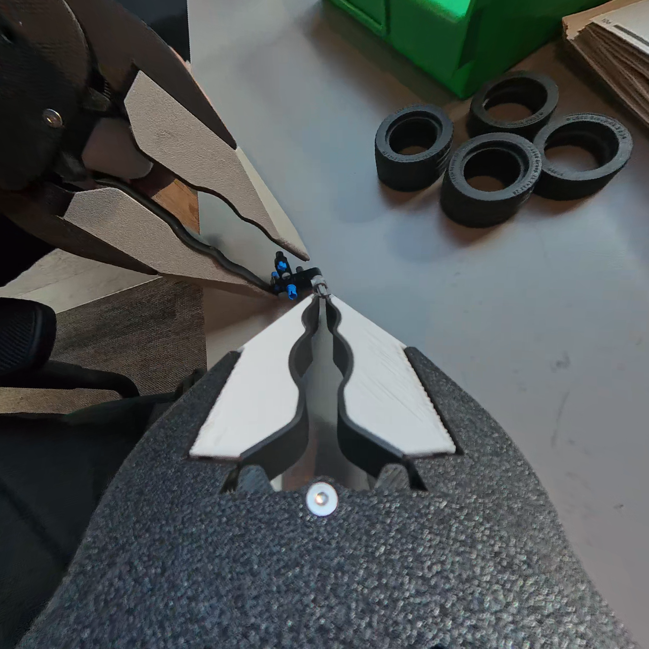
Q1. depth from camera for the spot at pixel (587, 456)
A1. around 11.5 centimetres

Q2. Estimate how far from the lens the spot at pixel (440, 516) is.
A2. around 4.9 centimetres

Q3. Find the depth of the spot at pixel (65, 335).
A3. around 115.7 centimetres

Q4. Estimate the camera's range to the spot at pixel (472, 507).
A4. around 5.4 centimetres

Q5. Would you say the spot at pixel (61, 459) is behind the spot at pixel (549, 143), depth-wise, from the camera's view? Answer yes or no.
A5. yes

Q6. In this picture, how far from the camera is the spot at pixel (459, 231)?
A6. around 15.5 centimetres

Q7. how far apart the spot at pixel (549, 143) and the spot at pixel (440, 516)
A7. around 19.8 centimetres

